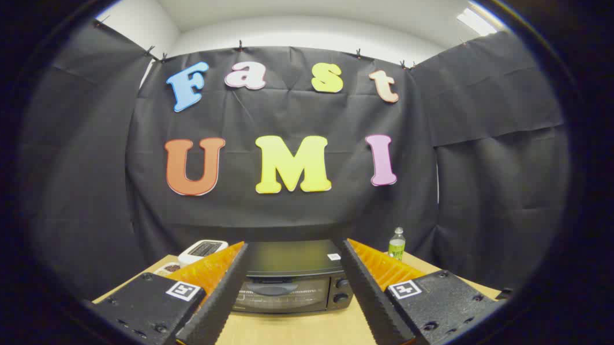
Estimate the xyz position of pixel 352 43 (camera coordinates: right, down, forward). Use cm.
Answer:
(43.6, -135.3, 129.8)

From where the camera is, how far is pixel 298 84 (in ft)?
3.42

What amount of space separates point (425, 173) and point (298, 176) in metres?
0.79

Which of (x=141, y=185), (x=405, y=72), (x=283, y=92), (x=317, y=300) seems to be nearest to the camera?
(x=317, y=300)

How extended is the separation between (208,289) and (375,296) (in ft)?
0.28

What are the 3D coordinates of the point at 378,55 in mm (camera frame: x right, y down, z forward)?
(675, -1236, 1328)

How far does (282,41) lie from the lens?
1.15 m

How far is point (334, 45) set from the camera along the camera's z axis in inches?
49.06

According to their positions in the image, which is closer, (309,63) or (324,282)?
(324,282)

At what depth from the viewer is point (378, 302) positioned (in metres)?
0.06

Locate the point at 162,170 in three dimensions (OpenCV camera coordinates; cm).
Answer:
(-73.3, -1.4, 76.0)

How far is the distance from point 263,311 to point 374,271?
415 millimetres

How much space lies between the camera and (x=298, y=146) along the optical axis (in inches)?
37.11

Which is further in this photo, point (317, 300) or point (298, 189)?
point (298, 189)

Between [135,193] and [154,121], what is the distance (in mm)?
491

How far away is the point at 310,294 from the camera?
0.33 metres

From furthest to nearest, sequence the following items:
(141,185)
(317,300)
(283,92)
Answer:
(283,92), (141,185), (317,300)

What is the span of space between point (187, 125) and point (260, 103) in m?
0.43

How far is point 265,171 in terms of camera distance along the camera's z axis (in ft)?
2.86

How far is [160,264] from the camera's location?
0.52 meters

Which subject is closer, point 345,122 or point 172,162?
point 172,162

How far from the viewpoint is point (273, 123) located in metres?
0.95

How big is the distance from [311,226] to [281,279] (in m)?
0.52
